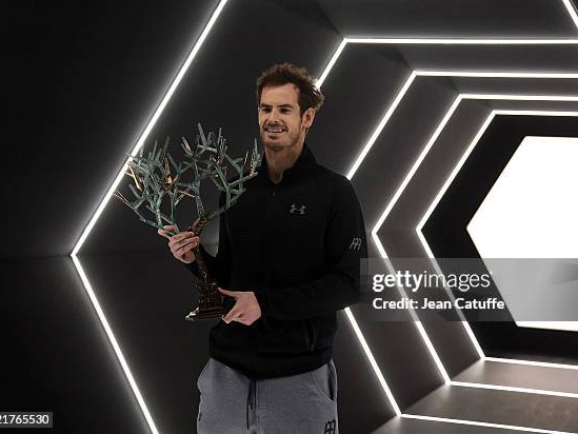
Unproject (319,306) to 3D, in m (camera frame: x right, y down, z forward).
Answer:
(0.08, 0.22, 2.42)

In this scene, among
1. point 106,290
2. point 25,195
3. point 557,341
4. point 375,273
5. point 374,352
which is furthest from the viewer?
point 557,341

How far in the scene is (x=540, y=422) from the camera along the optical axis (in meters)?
5.55

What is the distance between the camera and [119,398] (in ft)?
12.1

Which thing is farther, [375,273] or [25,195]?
[375,273]

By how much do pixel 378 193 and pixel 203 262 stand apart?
3900 millimetres

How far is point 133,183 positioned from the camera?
3.59 metres

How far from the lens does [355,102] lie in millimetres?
5078

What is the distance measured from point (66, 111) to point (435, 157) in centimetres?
445

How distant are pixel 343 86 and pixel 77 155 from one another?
1862 mm

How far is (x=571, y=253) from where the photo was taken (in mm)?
8335

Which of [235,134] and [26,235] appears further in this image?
[235,134]

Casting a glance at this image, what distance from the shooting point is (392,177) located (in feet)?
21.0

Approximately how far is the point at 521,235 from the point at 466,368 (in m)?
1.47

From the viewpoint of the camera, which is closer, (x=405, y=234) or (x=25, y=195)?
(x=25, y=195)

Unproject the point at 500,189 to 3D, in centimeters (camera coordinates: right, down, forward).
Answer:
(184, -24, 848)

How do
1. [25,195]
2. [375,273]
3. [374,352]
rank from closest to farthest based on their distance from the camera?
[25,195] < [374,352] < [375,273]

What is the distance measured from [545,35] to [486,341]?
4350 mm

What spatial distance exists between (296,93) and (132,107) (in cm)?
110

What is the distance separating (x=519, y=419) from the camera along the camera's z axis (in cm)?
565

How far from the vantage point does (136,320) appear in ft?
12.7

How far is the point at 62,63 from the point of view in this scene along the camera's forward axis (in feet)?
9.80

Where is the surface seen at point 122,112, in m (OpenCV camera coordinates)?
(-0.58, -0.36, 3.40)
